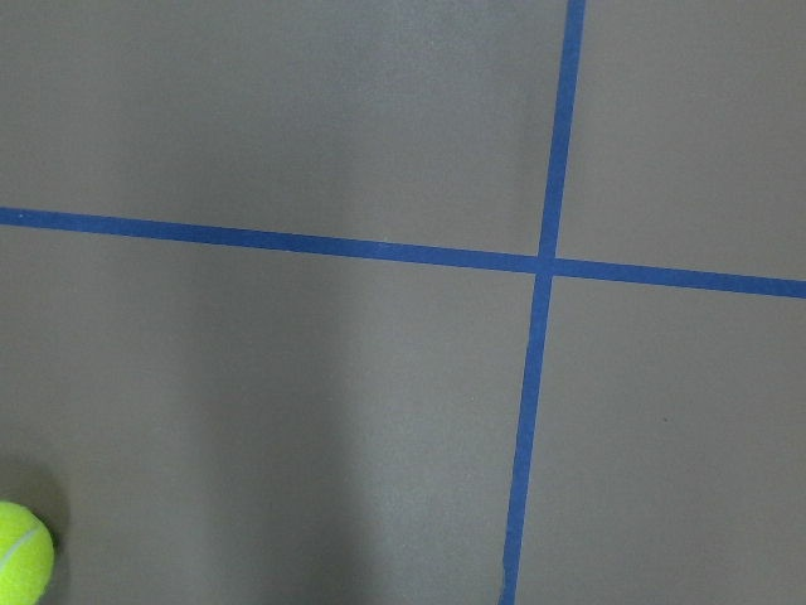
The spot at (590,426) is 0 mm above the work surface.
